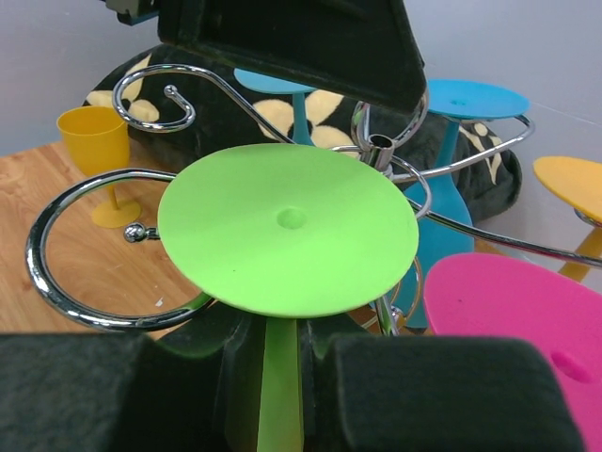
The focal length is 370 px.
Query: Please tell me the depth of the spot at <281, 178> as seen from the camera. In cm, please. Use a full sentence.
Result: The range from the camera to the spot at <281, 178> is 12.0 centimeters.
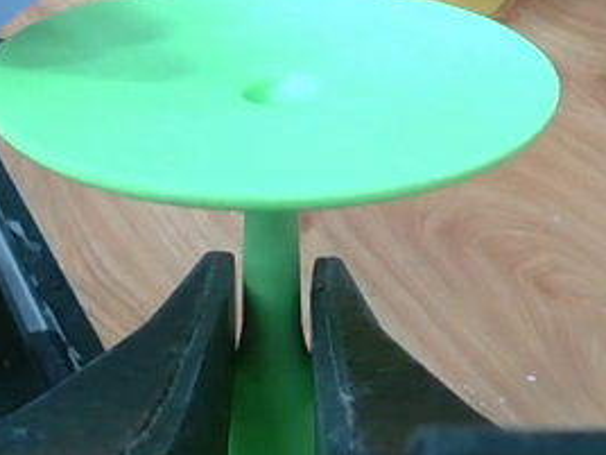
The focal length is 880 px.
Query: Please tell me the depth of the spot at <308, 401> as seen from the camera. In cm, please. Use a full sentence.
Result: The range from the camera to the spot at <308, 401> is 12.3 centimeters.
